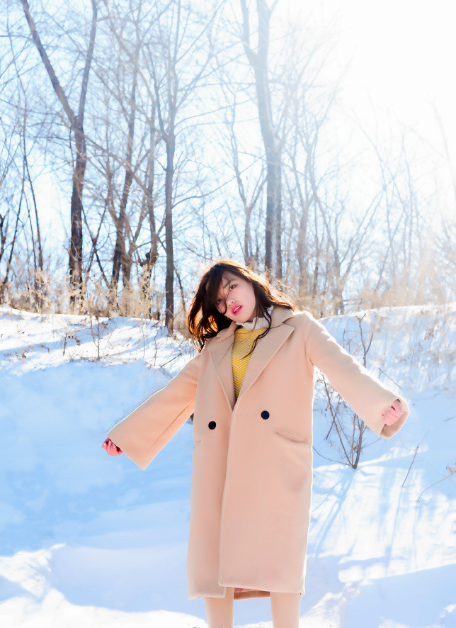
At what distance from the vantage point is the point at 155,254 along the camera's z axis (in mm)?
9130

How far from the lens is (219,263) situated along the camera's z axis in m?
2.48

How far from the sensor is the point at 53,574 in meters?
3.07

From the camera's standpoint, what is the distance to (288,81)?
8727mm

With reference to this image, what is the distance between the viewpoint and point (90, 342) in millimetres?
6258

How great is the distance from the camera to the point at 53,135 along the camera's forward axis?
9660mm

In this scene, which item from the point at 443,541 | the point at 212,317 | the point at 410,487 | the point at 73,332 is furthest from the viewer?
the point at 73,332

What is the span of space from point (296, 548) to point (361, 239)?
979 cm

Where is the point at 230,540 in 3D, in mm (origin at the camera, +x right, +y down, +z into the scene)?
(9, 818, 1973)

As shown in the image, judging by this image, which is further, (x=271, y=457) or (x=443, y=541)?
(x=443, y=541)

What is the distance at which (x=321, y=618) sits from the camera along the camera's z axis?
256 cm

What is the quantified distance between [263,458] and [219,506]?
26cm

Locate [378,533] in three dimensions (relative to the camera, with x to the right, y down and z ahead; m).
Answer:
(0.91, 1.33, 3.30)

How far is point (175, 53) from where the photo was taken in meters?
7.36

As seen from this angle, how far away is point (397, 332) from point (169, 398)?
15.0ft

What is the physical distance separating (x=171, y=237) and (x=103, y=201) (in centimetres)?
449

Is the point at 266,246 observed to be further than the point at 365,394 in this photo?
Yes

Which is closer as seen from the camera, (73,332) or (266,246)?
(73,332)

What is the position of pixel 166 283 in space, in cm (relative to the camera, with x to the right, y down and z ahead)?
(-85, -41, 748)

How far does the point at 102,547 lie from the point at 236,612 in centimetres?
103

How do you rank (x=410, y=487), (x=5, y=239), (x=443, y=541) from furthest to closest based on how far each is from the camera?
(x=5, y=239) > (x=410, y=487) > (x=443, y=541)

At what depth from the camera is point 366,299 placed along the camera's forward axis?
7.57m

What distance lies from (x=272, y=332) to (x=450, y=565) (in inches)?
66.0
